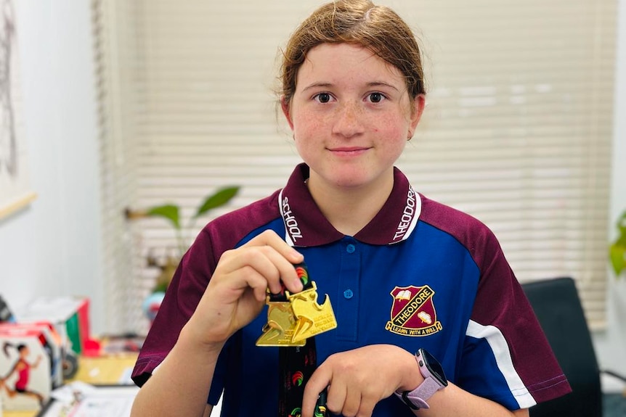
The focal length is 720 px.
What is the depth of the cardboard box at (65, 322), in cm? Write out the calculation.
Edges: (17, 320), (89, 320)
Actual span ~ 20.4 cm
Apparent span = 89 - 17 = 72 px
Depth = focal length * actual span / apparent span = 720 * 20.4 / 72 = 204.0 cm
